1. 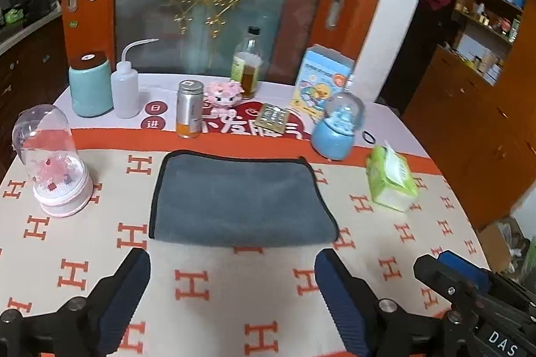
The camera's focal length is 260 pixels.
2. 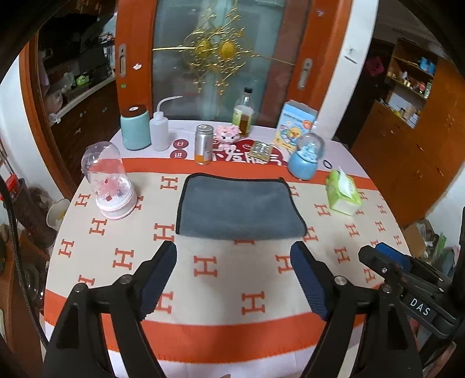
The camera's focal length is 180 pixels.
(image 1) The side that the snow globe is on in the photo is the left.
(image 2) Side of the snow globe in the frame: left.
